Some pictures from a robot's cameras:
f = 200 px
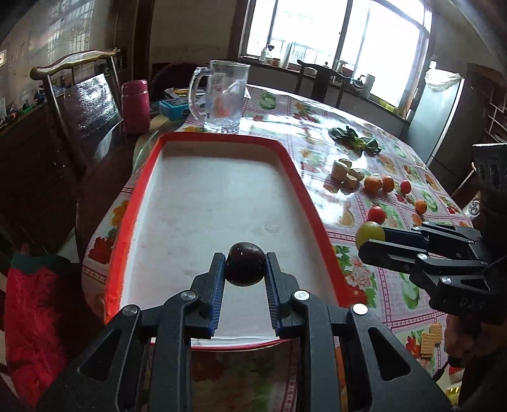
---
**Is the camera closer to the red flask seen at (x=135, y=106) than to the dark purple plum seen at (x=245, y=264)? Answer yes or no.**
no

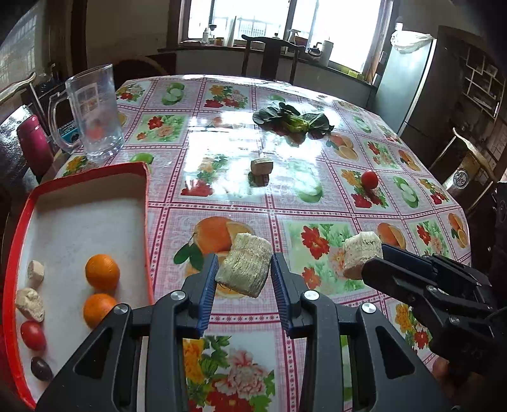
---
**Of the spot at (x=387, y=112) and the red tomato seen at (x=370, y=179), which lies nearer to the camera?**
the red tomato seen at (x=370, y=179)

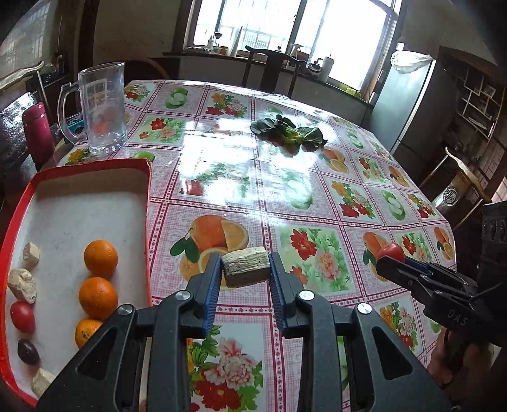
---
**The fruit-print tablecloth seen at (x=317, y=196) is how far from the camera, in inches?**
12 inches

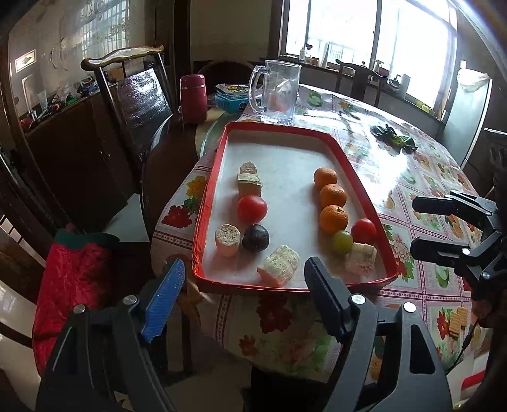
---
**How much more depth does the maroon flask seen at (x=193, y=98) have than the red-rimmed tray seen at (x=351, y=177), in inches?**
6 inches

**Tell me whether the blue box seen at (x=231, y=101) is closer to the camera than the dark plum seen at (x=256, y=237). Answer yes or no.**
no

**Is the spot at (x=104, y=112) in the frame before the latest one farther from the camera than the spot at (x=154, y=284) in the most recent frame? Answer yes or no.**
yes

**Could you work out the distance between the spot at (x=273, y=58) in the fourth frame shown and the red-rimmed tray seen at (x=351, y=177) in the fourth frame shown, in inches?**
65 inches

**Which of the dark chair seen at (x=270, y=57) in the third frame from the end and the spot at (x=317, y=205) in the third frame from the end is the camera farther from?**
the dark chair seen at (x=270, y=57) in the third frame from the end

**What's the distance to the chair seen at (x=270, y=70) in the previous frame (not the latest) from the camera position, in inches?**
47 inches

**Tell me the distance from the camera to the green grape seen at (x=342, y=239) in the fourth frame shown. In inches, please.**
7 inches

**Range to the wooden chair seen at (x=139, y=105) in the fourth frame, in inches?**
21 inches

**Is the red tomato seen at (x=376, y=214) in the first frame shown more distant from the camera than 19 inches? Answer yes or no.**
no

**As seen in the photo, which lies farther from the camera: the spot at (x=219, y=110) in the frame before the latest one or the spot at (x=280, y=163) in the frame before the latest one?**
the spot at (x=219, y=110) in the frame before the latest one

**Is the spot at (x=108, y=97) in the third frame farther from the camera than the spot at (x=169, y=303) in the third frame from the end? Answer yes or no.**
yes

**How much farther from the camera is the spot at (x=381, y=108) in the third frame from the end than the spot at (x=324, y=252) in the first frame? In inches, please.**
40 inches

